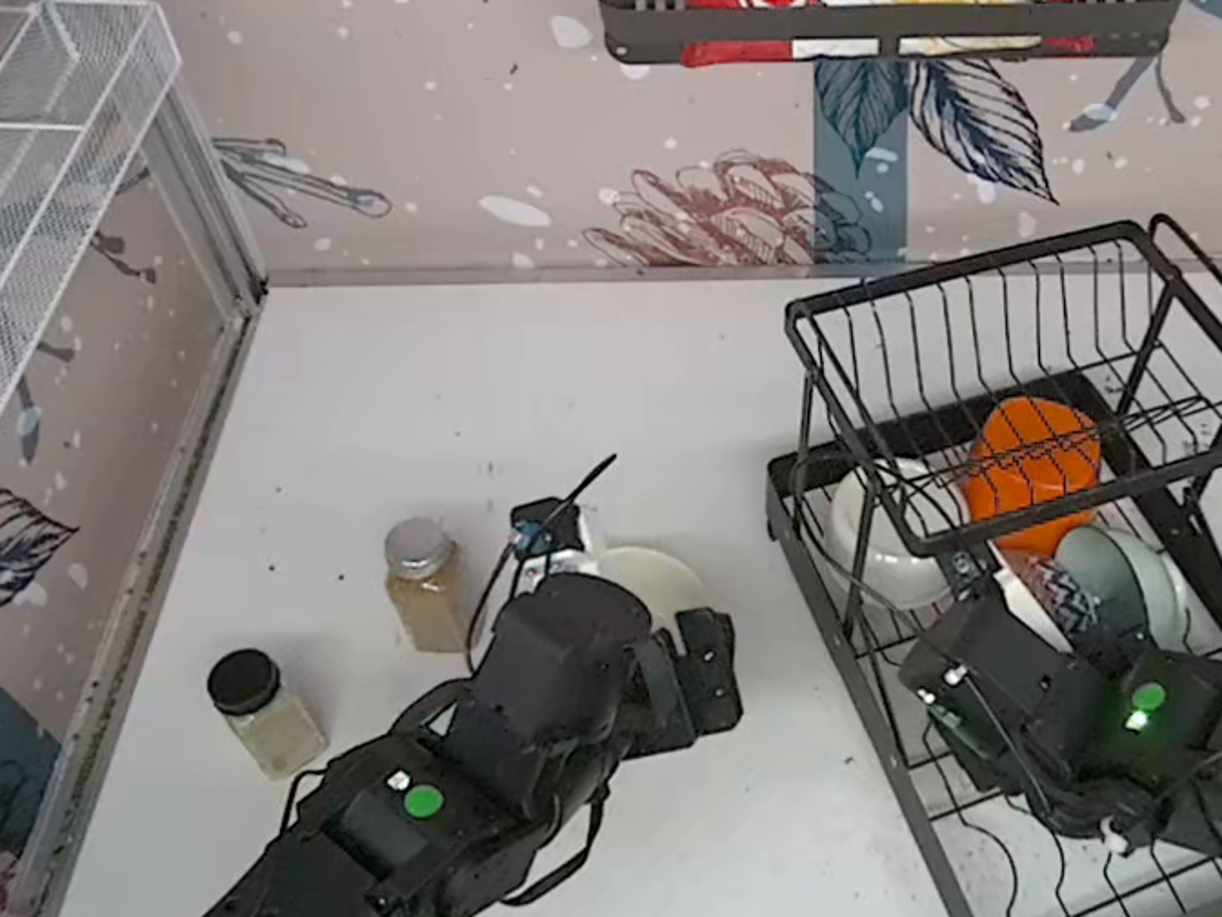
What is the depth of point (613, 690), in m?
0.616
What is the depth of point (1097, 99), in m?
1.157
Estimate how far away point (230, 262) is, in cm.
122.3
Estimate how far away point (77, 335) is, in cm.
102.4
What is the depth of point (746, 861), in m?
0.890
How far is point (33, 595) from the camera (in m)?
0.965
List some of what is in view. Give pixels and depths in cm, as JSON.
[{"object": "black lidded spice jar", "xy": [242, 679], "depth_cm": 86.5}]
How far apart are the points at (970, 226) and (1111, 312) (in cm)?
35.9
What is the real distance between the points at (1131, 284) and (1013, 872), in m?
0.395
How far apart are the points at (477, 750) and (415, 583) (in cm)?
34.9
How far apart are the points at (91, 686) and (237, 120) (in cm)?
47.9
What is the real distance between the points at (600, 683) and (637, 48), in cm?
50.8
